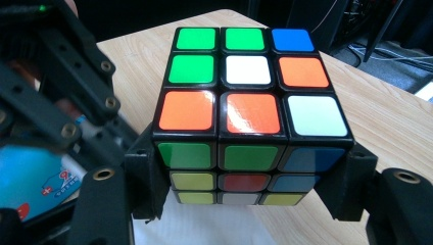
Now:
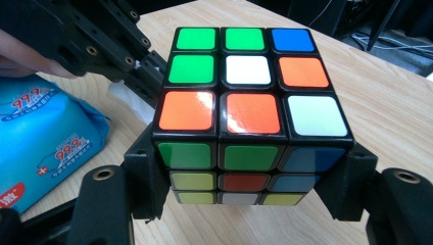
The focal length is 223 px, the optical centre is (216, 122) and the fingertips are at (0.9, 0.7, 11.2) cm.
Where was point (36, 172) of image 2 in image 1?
[40, 192]
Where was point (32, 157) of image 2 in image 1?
[37, 178]
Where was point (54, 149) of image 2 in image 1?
[59, 169]
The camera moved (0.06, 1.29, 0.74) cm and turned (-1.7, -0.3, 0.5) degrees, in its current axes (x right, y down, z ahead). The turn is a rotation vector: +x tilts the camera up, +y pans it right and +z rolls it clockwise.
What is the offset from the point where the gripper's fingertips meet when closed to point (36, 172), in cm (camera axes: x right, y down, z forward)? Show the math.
Match in image 1: (40, 192)
Lens distortion: small
Without the rotation = (40, 192) rotated by (1.7, 0.3, -0.5) degrees = (44, 186)
Disparity in y = 186 - 172 = 14 px
Pixels from centre = 186 - 122 = 64 px
Depth = (focal length × move down - pixels from centre × move ahead) / disparity = (223 × 1.29 - 64 × 0.74) / 14 = (287.67 - 47.36) / 14 = 240.31 / 14 = 17.2 cm
Right of the camera ≈ -14.1 cm
Down from the camera ≈ 3.9 cm
Offset = (right, down, depth) - fingertips = (-14.1, 3.9, 17.2) - (0.9, 0.7, 11.2) = (-15.0, 3.2, 6.0) cm
Would the fingertips close on that exact spot? no
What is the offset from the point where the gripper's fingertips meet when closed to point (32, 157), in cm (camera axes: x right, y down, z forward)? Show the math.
Match in image 1: (37, 178)
Lens distortion: small
Without the rotation = (37, 178) rotated by (1.7, 0.3, -0.5) degrees = (41, 172)
Disparity in y = 172 - 157 = 15 px
Pixels from centre = 172 - 122 = 50 px
Depth = (focal length × move down - pixels from centre × move ahead) / disparity = (223 × 1.29 - 50 × 0.74) / 15 = (287.67 - 37) / 15 = 250.67 / 15 = 16.7 cm
Right of the camera ≈ -14.0 cm
Down from the camera ≈ 2.7 cm
Offset = (right, down, depth) - fingertips = (-14.0, 2.7, 16.7) - (0.9, 0.7, 11.2) = (-14.9, 2.0, 5.5) cm
Would the fingertips close on that exact spot? no
